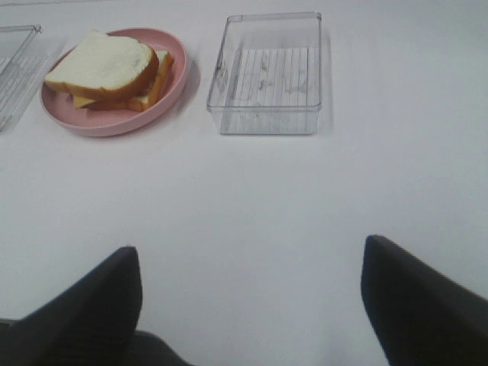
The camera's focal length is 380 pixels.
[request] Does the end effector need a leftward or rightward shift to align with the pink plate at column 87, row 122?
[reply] Hmm, left.
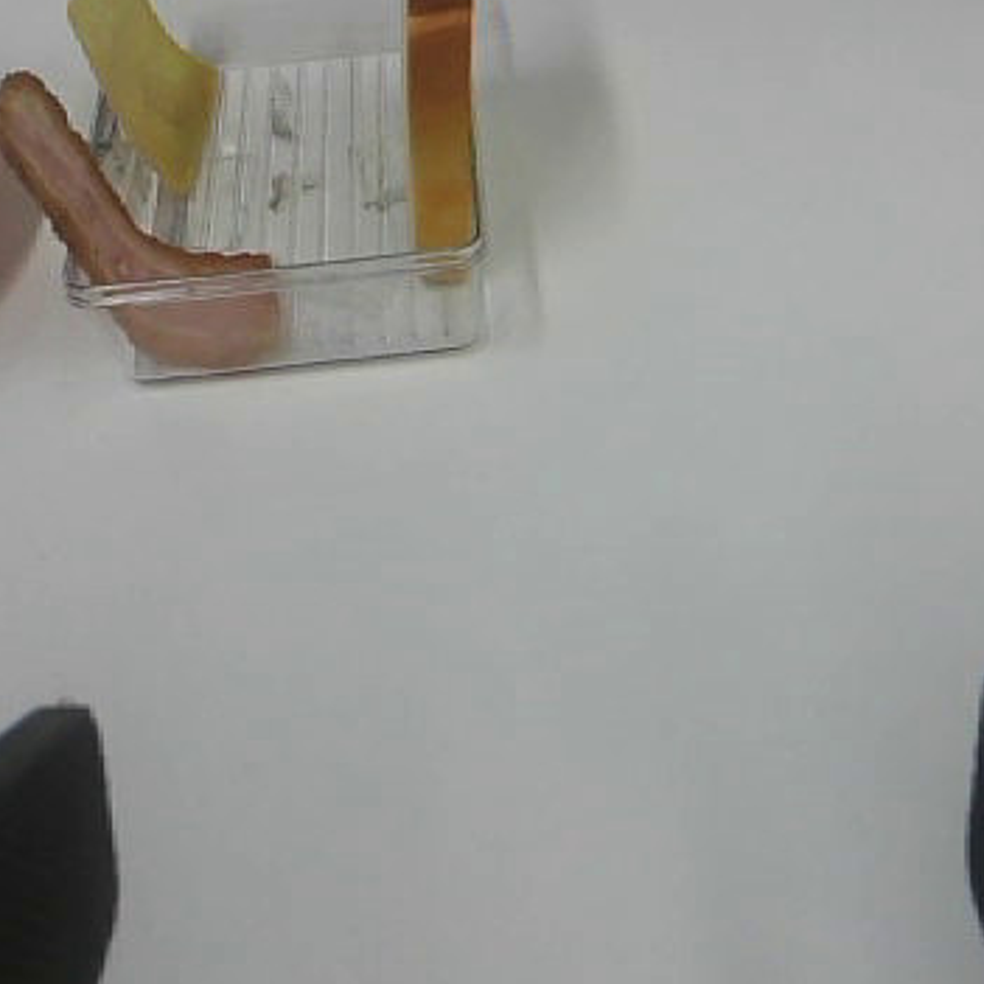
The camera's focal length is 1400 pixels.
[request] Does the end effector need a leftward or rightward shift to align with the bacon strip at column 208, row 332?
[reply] Hmm, left.
